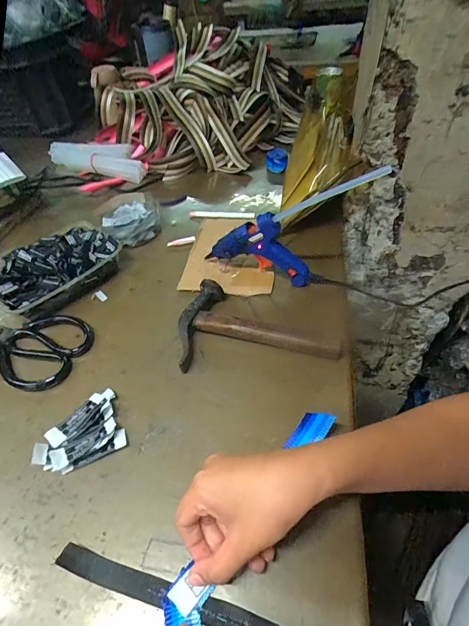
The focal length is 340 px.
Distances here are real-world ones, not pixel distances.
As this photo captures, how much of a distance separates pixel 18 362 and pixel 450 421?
45.4 cm

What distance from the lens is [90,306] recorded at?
46.3cm

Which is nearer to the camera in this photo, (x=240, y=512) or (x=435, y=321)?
(x=240, y=512)

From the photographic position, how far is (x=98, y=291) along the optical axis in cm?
47.8

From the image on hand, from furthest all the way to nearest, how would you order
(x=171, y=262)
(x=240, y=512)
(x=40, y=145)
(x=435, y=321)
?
1. (x=40, y=145)
2. (x=435, y=321)
3. (x=171, y=262)
4. (x=240, y=512)

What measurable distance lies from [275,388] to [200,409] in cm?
8.1

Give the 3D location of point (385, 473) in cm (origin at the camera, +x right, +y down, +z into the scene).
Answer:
(11.8, 12.5, 26.9)

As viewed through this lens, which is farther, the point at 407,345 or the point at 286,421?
the point at 407,345

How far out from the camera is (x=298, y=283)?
45.5 centimetres

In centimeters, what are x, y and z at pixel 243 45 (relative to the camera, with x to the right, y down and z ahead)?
(2.3, -66.0, 84.3)

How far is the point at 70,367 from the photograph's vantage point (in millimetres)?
397

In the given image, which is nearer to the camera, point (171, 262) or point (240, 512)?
point (240, 512)

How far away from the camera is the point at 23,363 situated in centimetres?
40.7

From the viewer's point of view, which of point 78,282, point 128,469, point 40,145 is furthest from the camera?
point 40,145

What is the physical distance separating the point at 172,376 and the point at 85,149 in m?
0.60

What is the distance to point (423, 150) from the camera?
0.40 meters

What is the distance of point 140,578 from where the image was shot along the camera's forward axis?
264mm

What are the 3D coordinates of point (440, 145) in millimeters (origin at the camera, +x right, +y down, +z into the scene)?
(236, -192, 393)

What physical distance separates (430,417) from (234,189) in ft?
1.78

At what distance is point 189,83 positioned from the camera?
27.80 inches

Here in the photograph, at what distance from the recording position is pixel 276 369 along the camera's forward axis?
38.1cm

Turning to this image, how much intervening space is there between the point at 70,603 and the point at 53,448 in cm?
12.2

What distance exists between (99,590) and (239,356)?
0.24 m
